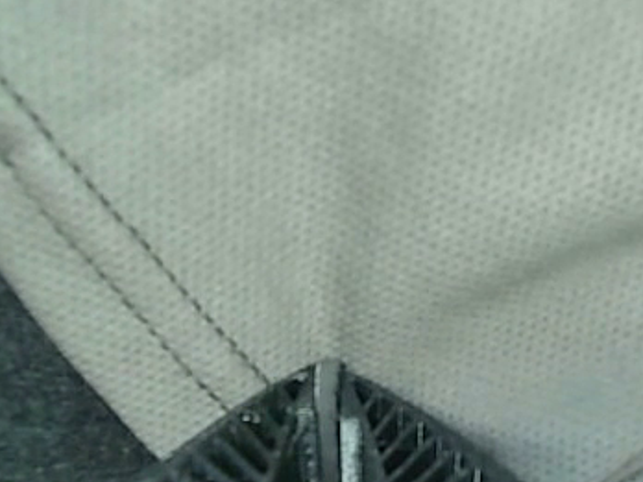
> From where this photo was taken, how far away is the spot at pixel (599,434)? Use cm.
14.5
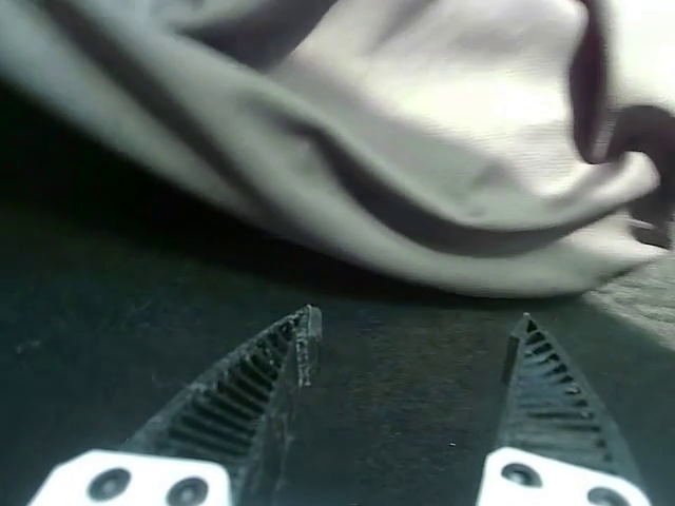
> From where this photo was taken, how far away is the shirt located at (423,138)? Use cm.
21.7
